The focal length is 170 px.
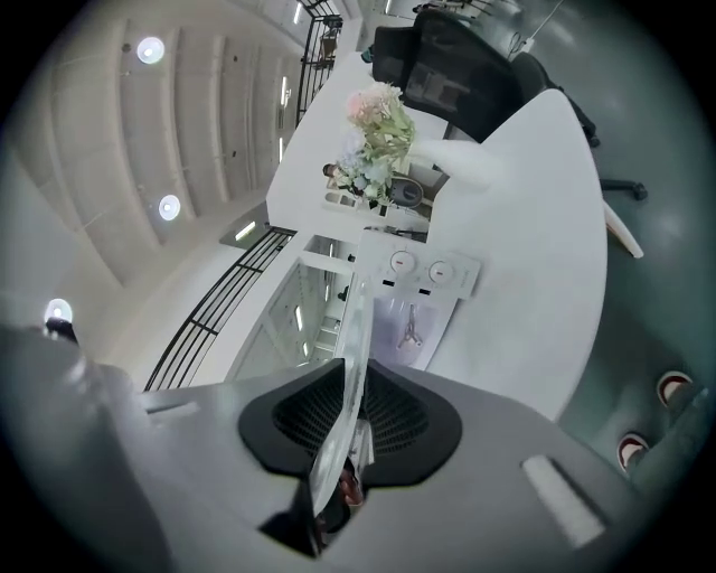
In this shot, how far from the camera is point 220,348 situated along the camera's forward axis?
2.036 metres

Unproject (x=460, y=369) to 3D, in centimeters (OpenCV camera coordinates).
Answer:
(21.8, 18.7, 31.0)

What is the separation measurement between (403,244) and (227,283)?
3.766 m

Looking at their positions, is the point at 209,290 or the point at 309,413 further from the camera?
the point at 209,290

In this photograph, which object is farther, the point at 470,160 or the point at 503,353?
the point at 470,160

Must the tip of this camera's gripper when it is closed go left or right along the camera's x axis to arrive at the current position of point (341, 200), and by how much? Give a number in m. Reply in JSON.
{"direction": "left", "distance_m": 0.284}

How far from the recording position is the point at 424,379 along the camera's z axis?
7.8 centimetres

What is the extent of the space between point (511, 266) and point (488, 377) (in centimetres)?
20.0

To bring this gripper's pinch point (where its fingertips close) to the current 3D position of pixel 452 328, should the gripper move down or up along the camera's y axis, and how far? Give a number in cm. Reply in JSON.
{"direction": "down", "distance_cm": 5.9}

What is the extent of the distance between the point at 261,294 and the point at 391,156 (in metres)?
3.076

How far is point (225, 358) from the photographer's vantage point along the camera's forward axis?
1.983 m

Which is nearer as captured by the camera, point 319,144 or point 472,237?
point 472,237

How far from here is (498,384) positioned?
0.206 meters

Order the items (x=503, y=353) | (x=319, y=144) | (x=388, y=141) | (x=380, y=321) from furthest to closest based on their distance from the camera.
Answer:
(x=319, y=144) → (x=380, y=321) → (x=388, y=141) → (x=503, y=353)

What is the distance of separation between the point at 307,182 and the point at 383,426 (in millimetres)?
3589

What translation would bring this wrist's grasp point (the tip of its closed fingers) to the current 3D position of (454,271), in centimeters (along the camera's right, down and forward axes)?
(19.1, -7.6, 19.5)

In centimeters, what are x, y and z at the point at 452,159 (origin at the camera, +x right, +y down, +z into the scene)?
(20.0, -26.5, 28.8)

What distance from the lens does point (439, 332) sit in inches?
14.79

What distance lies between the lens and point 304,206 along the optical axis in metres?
3.225

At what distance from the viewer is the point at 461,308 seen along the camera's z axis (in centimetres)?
36.6

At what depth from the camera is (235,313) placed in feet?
7.912

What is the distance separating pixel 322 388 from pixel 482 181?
1.549 ft

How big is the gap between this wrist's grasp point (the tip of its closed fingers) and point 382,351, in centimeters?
58.7

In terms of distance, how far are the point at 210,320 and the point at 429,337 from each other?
347.3 centimetres

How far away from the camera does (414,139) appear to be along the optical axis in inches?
10.68

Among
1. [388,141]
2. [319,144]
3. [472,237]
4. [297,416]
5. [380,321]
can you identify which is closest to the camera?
[297,416]

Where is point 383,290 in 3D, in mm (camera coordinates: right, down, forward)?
(50, 15, 347)
